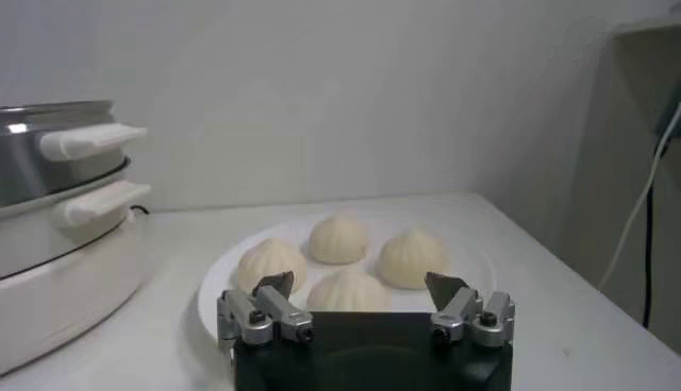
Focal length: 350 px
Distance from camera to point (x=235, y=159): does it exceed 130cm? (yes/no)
No.
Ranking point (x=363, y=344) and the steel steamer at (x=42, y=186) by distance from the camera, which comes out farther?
steel steamer at (x=42, y=186)
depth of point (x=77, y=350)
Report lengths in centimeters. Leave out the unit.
32.0
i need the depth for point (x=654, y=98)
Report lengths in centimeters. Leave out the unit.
70.0
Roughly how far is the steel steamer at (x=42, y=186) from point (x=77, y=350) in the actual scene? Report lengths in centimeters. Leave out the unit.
15.1
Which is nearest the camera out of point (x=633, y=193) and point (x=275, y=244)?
point (x=275, y=244)
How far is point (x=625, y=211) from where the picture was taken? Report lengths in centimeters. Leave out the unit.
78.3
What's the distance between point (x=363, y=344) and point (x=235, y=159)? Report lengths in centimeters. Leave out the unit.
59.2
